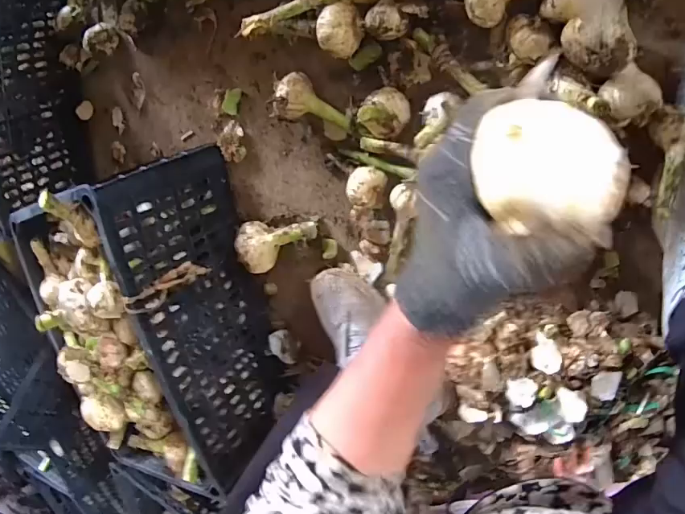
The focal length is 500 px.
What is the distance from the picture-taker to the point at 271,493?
0.286 m

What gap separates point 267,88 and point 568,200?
1.707ft

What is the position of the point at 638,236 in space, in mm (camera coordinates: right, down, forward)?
(316, -21, 463)

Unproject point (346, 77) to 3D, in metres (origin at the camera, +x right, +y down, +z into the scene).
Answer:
(-0.001, -0.213, 0.568)

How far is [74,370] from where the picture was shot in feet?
2.095

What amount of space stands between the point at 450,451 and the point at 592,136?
2.127ft

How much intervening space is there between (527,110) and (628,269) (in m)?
0.386

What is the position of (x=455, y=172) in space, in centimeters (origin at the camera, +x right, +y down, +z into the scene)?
(4.8, -3.6, 20.7)

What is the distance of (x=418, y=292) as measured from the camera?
0.239 meters

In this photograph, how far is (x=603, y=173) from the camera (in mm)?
173

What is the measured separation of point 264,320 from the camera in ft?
2.451

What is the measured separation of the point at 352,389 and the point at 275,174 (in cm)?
43.7

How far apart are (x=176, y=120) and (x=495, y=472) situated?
2.355 ft

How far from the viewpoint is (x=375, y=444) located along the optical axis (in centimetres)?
27.3

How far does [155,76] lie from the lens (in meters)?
0.717

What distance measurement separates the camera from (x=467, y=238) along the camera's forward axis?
0.198 meters

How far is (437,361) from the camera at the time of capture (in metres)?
0.260
